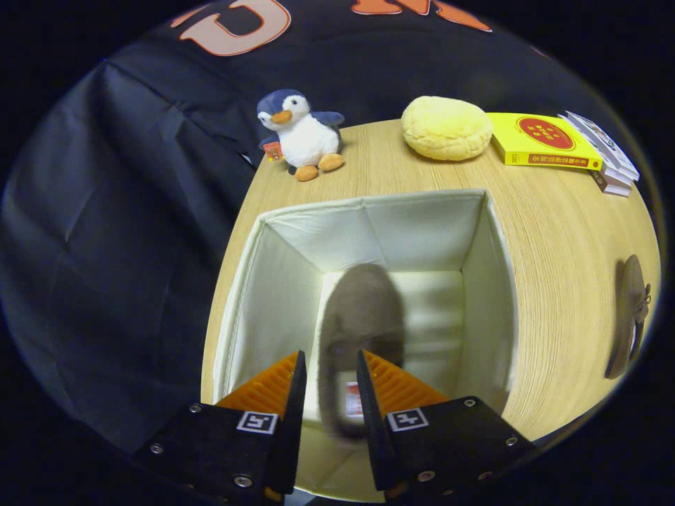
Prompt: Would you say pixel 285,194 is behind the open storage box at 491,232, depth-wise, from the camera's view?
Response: Yes.

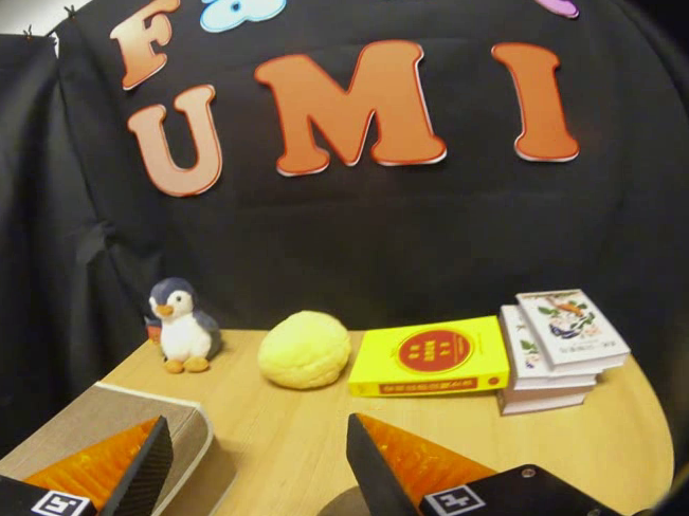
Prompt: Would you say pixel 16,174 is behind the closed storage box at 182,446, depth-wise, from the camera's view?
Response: Yes.

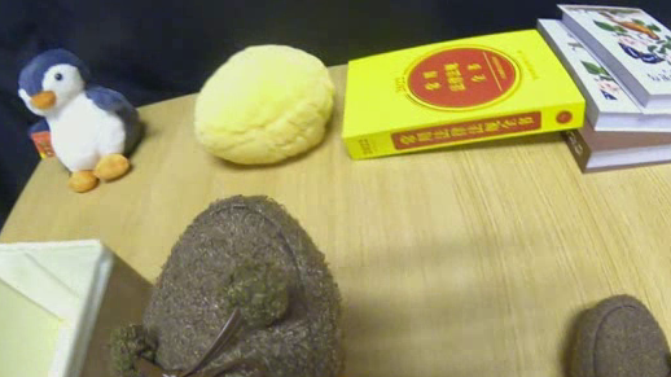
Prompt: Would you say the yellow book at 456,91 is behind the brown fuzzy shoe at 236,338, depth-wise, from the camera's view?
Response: Yes.

